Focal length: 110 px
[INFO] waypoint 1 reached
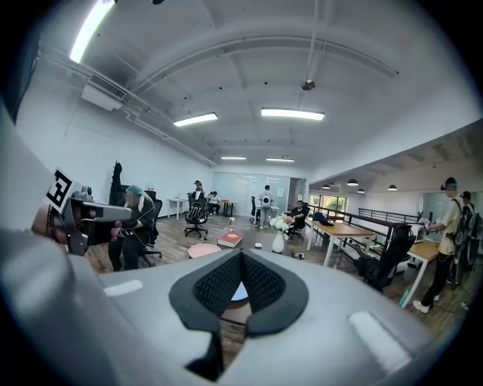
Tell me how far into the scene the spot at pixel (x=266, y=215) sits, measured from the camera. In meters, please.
4.22 m

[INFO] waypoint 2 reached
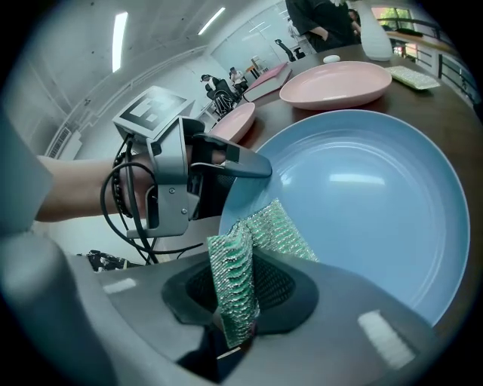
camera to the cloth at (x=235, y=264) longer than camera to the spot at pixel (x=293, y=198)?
no

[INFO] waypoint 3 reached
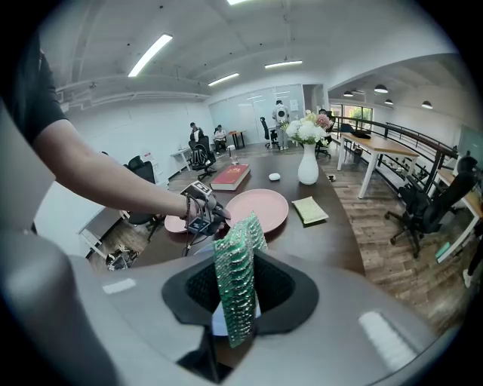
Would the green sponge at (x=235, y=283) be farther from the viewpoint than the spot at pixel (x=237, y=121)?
no

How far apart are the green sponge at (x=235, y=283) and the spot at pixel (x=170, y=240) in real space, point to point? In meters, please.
0.47 m

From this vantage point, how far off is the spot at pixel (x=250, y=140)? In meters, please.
4.80 m

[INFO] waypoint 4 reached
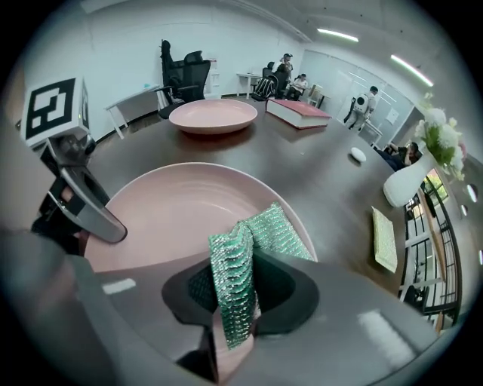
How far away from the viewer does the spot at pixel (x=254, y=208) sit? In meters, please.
0.14 m

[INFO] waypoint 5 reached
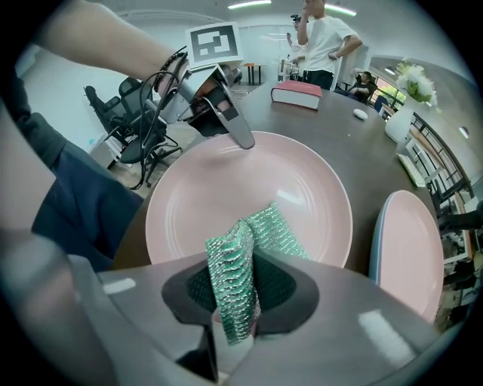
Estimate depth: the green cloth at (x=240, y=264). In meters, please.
0.07 m

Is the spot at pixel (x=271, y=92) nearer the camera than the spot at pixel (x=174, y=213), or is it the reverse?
the spot at pixel (x=174, y=213)

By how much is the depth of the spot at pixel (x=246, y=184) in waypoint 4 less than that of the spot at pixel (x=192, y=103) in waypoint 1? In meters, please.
2.42 m

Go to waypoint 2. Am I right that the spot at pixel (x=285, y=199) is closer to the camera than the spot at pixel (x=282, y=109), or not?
yes

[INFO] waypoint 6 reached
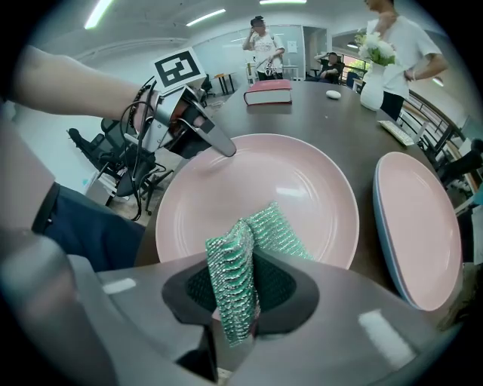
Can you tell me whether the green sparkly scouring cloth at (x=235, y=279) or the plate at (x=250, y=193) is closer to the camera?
the green sparkly scouring cloth

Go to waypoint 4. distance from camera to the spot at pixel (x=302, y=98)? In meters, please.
3.26 m

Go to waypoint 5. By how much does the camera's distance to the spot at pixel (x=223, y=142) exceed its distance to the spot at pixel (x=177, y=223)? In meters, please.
0.04 m

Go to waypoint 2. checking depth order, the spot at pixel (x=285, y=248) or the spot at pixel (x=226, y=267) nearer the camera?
the spot at pixel (x=226, y=267)

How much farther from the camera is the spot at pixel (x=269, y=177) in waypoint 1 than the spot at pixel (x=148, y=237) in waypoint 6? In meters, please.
5.52 m

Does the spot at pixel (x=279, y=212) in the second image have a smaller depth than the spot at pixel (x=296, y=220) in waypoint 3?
yes

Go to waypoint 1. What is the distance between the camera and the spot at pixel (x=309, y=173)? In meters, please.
5.25 m

